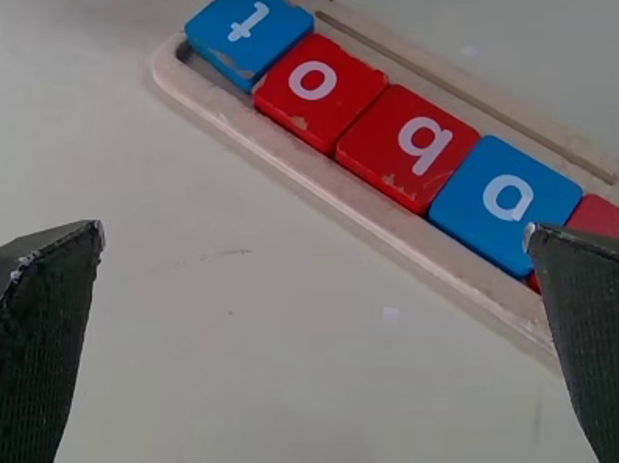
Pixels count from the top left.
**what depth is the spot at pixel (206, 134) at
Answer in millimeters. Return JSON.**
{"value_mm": 187}

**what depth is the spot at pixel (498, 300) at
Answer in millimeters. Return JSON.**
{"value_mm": 167}

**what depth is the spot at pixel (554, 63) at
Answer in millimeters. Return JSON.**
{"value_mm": 203}

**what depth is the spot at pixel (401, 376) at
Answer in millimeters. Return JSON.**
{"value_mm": 158}

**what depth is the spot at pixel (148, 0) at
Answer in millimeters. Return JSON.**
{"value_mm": 212}

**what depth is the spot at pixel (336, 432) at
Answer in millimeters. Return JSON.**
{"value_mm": 151}

